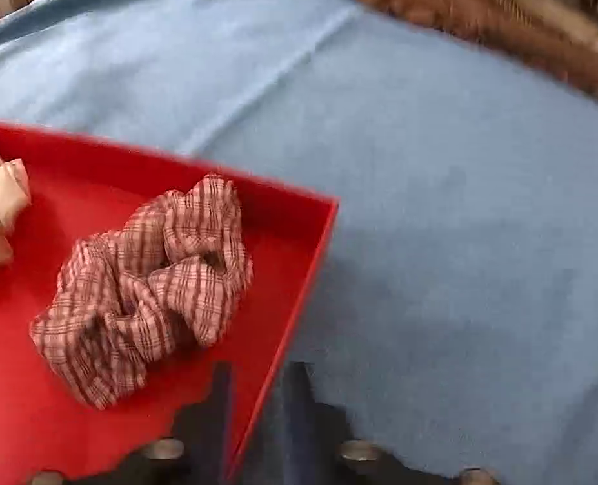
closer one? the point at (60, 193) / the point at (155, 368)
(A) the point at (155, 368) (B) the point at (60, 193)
(A)
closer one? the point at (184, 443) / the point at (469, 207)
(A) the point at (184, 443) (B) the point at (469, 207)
(A)
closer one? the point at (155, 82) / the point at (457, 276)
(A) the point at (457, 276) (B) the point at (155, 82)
(A)
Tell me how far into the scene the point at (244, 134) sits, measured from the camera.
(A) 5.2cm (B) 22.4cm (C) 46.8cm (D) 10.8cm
(B)
